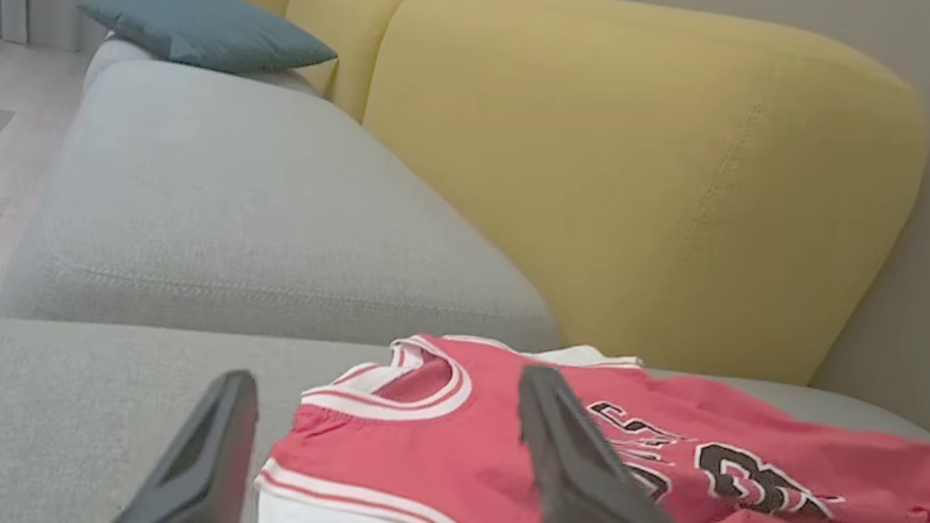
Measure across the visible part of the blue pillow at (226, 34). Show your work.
Real span ≈ 65.0 cm
Edge pixels: (80, 5), (335, 56)
Span in the image = sqrt((335 - 80)^2 + (56 - 5)^2) = 260 px
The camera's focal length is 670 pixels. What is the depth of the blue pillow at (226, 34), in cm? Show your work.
Depth = focal length * real span / span in the image = 670 * 65.0 / 260 = 167.5 cm
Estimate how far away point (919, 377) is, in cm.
72.1
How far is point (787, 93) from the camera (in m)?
0.618
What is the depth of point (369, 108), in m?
1.566
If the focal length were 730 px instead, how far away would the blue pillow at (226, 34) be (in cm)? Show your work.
Depth = focal length * real span / span in the image = 730 * 65.0 / 260 = 182.5 cm
